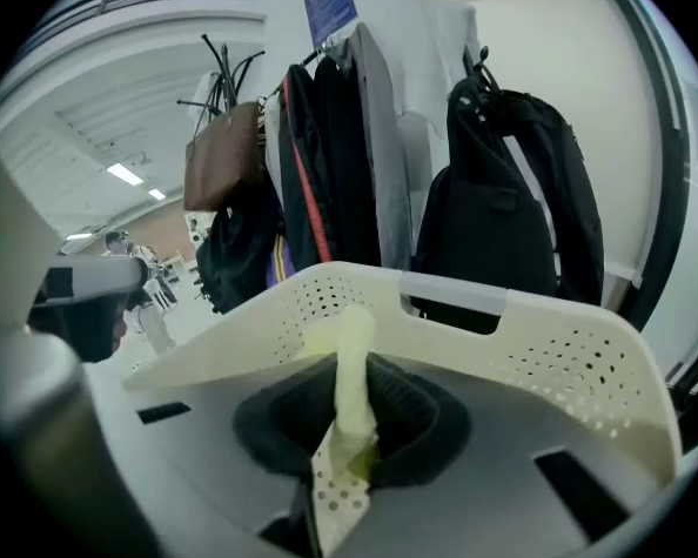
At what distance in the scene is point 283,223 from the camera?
51.0cm

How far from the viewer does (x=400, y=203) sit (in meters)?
0.312

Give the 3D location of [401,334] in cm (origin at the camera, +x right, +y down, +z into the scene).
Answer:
(4.5, 4.8, 14.8)

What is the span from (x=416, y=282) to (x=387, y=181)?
0.822 feet

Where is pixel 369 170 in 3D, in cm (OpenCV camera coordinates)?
(4.6, -24.3, 35.6)

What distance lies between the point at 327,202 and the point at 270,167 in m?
0.243

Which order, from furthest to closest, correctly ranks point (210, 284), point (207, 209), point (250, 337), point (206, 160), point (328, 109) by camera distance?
point (210, 284) → point (207, 209) → point (206, 160) → point (328, 109) → point (250, 337)

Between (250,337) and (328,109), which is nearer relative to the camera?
(250,337)

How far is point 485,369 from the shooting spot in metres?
0.103

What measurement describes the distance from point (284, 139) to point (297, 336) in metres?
0.461

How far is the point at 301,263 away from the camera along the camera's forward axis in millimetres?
481

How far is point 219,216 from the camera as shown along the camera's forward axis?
473 mm

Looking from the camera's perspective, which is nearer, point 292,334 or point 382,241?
point 292,334

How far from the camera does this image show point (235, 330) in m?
0.124

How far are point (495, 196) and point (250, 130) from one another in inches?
22.70

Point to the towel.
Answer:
(355, 351)

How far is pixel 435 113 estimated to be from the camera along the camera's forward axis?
25.2 centimetres

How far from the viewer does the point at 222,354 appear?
11.7cm
